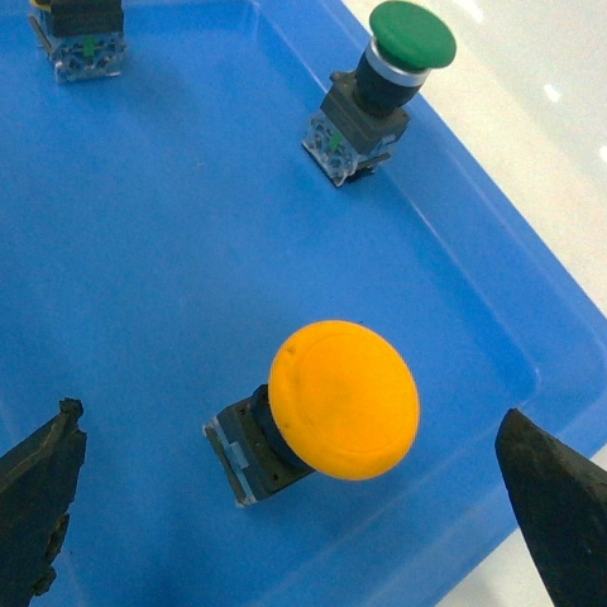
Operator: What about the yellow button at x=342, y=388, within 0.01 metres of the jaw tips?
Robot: No.
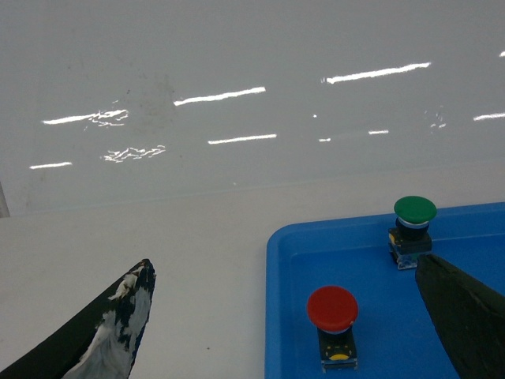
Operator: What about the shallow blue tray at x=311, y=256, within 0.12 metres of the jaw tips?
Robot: No.
